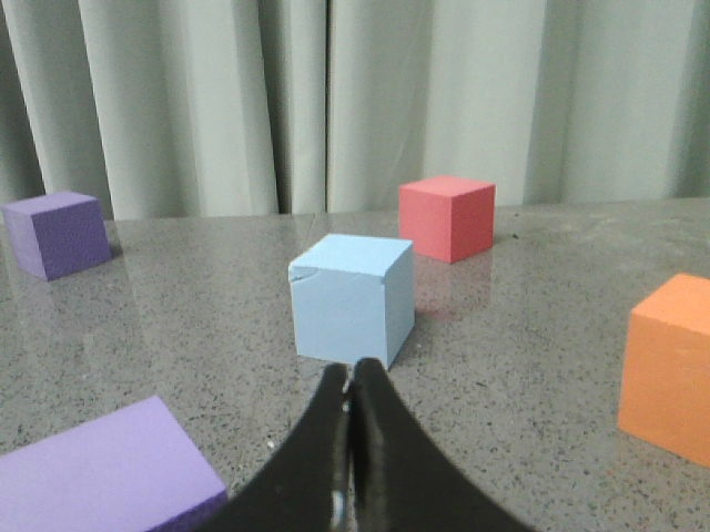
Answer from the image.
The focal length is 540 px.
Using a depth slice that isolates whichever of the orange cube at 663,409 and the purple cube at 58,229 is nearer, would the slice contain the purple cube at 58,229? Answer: No.
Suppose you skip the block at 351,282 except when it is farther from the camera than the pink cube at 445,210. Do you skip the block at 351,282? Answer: Yes.
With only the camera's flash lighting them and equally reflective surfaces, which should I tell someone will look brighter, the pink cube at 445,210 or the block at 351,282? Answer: The block.
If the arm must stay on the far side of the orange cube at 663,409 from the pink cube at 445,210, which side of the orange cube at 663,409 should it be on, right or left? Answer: Right.
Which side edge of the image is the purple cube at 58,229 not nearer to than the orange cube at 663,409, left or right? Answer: Right.
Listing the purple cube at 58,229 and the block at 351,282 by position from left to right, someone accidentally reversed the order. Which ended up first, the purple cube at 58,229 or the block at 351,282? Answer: The block.
